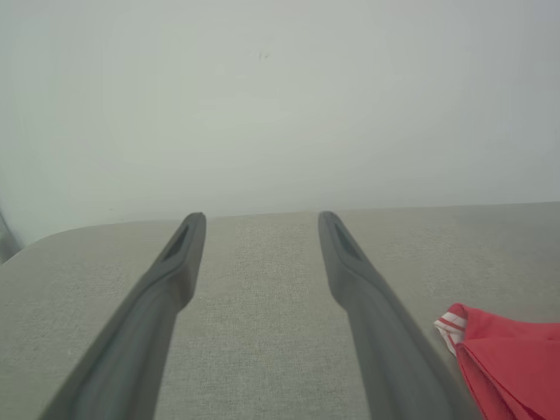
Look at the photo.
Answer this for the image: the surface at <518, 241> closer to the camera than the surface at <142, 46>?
Yes.
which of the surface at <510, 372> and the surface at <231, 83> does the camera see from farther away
surface at <231, 83>
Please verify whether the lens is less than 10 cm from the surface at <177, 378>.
No.
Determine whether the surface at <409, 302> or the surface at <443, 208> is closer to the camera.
surface at <409, 302>
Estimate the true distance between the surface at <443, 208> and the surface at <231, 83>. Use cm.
46.4
